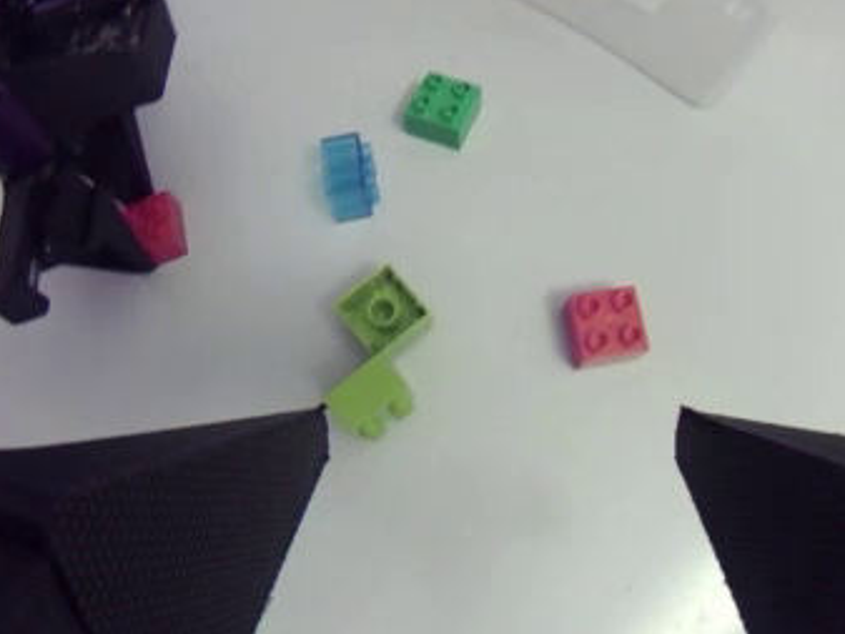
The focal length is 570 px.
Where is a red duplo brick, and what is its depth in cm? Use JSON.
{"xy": [608, 332], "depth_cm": 25.2}
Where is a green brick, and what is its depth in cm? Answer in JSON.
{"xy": [445, 103], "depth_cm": 28.6}
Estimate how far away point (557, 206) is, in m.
0.292
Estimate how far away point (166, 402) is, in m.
0.242
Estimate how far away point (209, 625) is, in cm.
5.8
